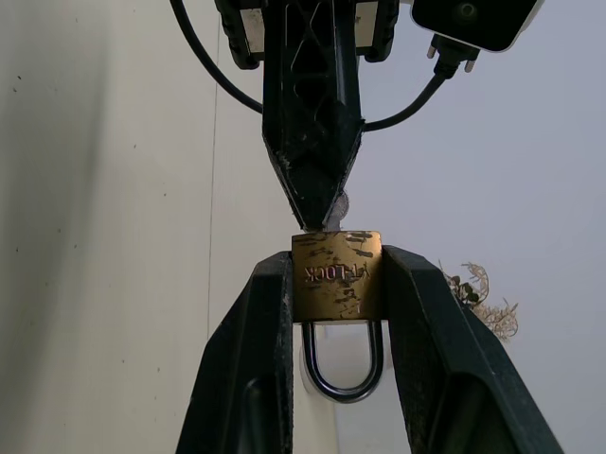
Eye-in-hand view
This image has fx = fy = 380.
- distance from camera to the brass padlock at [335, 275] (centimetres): 9.4
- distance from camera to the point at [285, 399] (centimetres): 6.4
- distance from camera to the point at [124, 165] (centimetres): 25.2
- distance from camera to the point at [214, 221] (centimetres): 35.9
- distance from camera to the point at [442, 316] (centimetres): 6.7
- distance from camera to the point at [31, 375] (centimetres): 16.0
